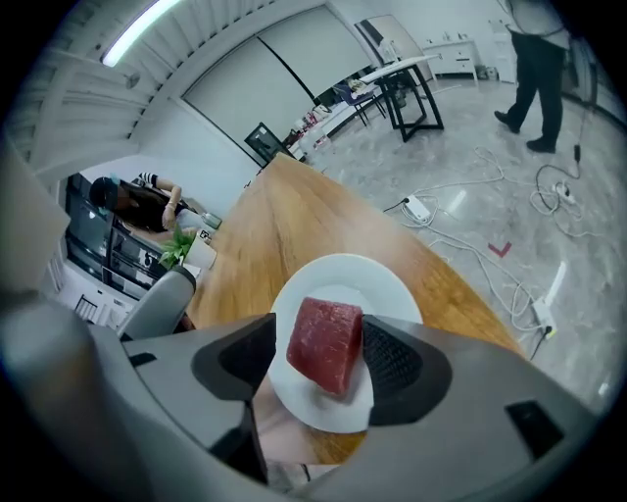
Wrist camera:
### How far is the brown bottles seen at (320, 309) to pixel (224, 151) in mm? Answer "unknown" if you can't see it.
unknown

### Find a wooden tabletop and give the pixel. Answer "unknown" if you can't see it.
(285, 221)

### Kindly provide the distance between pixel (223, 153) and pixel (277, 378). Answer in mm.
Around 3272 mm

